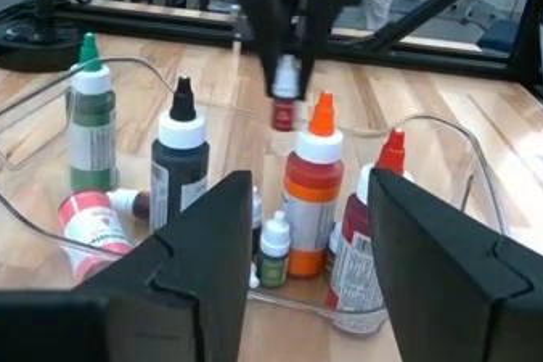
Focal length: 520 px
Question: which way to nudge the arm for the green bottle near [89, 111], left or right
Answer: Left!

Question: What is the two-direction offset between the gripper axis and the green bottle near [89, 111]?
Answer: Left by 0.136 m, down by 0.073 m.

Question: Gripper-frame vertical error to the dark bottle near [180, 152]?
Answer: Down by 0.073 m.

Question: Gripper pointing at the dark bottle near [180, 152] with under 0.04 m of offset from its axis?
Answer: No.

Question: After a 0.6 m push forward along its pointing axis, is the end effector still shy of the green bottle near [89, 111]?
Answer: No.

